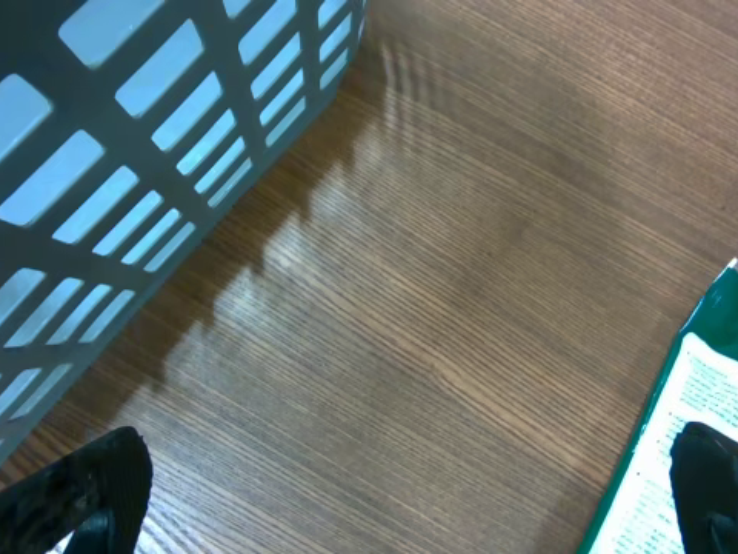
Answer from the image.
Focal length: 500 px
**Question:** Could you work out the distance between pixel 80,311 and pixel 472,480? Use millimetres.
**Answer:** 187mm.

**Question:** When you look at this photo, can you tell me which of the two, pixel 426,186 or pixel 80,311, is positioned farther away from the camera that took it?
**Answer:** Pixel 426,186.

**Question:** which is deeper pixel 712,307 or pixel 223,23
**Answer:** Pixel 712,307.

**Question:** How far is it from pixel 529,462 over to pixel 712,307? Use millimetres.
**Answer:** 129mm.

**Question:** Measure how far pixel 426,186 and pixel 508,399 are from each other. Use millimetres.
**Answer:** 121mm.

**Question:** What distance is pixel 508,399 from the camera at? Use millimetres.
**Answer:** 251mm.

**Question:** Estimate the camera's range to pixel 472,480. Use millimetres.
**Answer:** 243mm.

**Question:** What's the distance from my viewpoint to pixel 529,462? Use millimetres.
**Answer:** 245mm.

